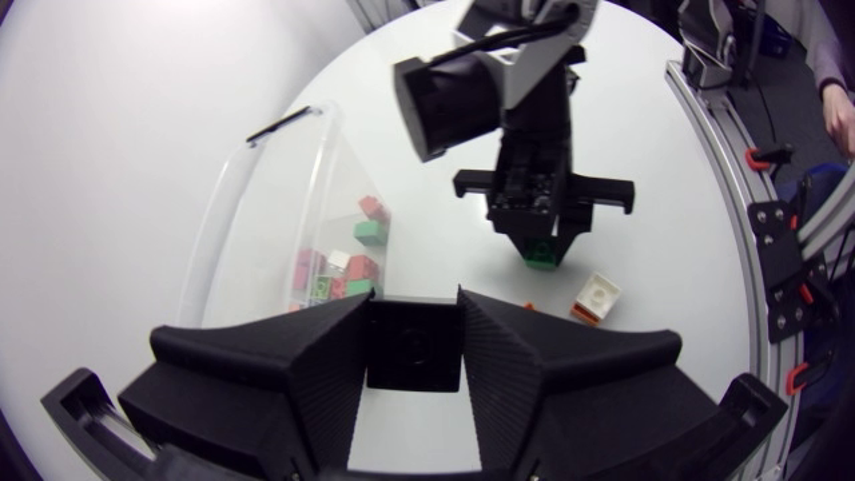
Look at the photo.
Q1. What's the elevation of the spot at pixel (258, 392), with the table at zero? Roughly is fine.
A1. approximately 28 cm

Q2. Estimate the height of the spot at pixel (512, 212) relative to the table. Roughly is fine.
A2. approximately 15 cm

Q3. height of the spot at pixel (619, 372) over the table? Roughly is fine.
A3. approximately 26 cm

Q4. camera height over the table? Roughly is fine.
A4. approximately 32 cm

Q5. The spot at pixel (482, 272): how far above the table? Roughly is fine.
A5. approximately 0 cm

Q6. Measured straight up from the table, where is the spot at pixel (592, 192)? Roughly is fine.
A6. approximately 10 cm

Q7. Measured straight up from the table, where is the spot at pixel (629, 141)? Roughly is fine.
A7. approximately 0 cm

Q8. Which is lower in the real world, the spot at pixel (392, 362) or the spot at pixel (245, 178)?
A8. the spot at pixel (245, 178)

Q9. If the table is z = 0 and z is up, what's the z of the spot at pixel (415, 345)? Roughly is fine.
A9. approximately 22 cm

